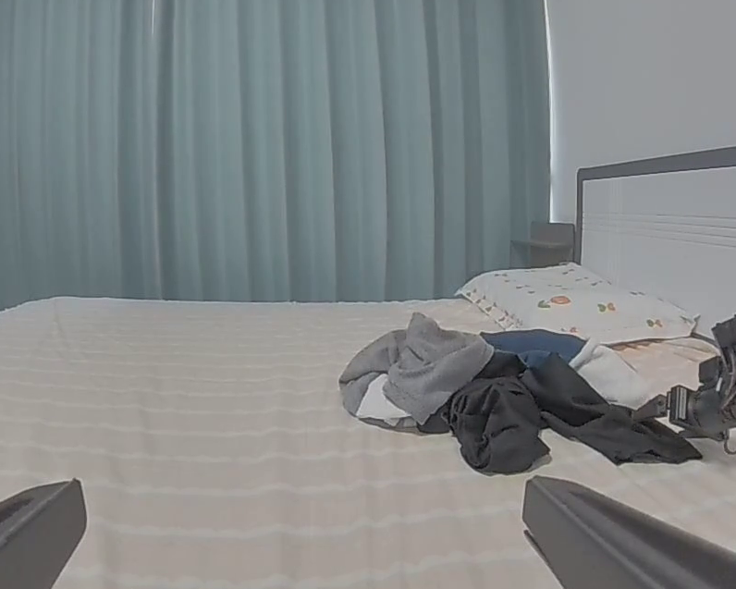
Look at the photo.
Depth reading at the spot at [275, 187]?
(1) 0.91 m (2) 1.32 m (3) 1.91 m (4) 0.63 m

(3)

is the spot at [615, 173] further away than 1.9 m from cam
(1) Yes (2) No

(2)

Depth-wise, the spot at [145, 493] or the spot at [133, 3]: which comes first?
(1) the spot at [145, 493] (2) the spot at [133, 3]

(1)

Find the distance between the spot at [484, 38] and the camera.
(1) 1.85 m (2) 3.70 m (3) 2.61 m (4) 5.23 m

(1)

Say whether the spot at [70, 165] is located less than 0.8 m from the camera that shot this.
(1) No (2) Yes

(1)

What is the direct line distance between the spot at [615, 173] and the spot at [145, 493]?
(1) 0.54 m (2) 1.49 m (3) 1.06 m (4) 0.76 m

(2)

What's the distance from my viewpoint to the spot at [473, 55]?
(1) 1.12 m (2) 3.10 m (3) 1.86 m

(3)

